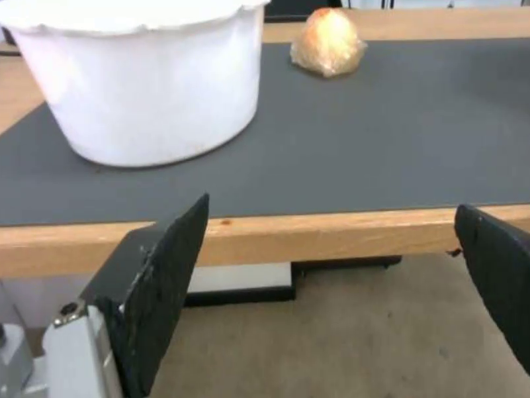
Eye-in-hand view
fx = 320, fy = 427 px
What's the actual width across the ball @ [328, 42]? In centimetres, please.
8.3 centimetres
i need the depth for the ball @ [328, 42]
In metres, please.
0.418 metres
